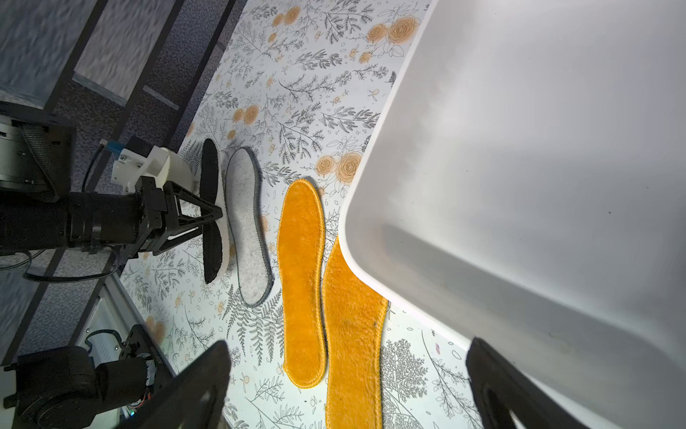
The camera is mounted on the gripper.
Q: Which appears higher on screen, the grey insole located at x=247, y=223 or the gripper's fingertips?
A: The grey insole located at x=247, y=223
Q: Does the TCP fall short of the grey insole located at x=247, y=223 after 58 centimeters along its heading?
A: No
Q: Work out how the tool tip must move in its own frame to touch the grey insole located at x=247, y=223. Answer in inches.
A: Left by 6.1 inches, down by 3.4 inches, forward by 10.4 inches
